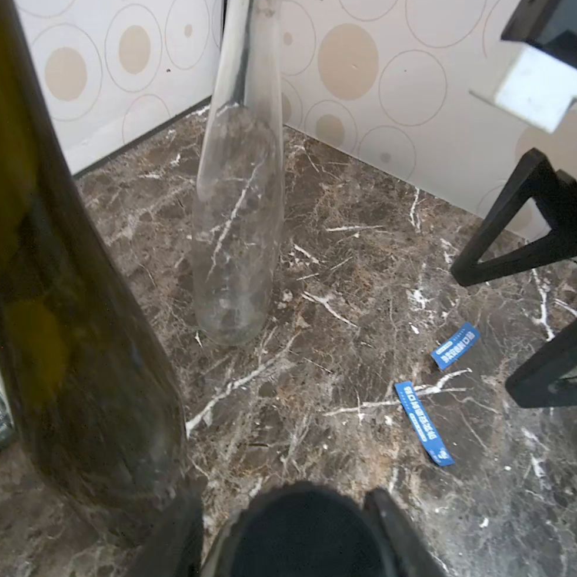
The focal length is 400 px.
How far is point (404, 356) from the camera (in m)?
0.419
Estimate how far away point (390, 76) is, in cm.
61.6
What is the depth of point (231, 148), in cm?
25.6
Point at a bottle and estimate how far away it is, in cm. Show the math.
Position in the image: (240, 186)
Opposite edges: (205, 138), (282, 140)
Span in the image = √((282 - 205)² + (140 - 138)²) = 77 px
Physical span ≈ 5.1 cm
Depth = focal length × physical span / span in the image = 400 × 5.1 / 77 = 26.5 cm
